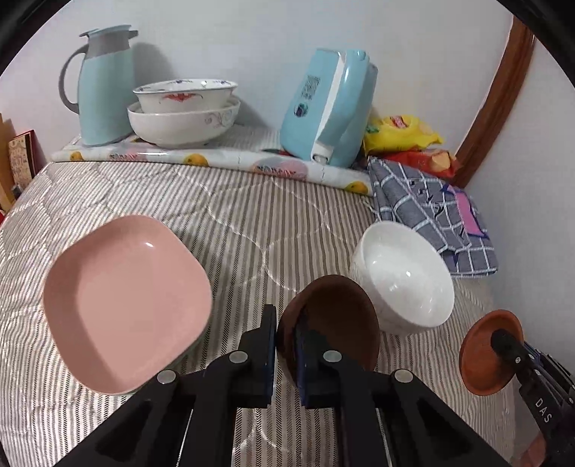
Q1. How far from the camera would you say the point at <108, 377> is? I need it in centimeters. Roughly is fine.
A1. Around 11 centimeters

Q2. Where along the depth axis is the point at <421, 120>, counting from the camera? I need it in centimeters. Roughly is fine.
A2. Around 39 centimeters

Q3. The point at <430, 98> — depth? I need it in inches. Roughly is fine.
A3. Around 16 inches

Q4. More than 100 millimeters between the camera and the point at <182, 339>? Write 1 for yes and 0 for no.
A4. 1

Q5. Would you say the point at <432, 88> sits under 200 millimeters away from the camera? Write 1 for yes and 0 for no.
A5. 0

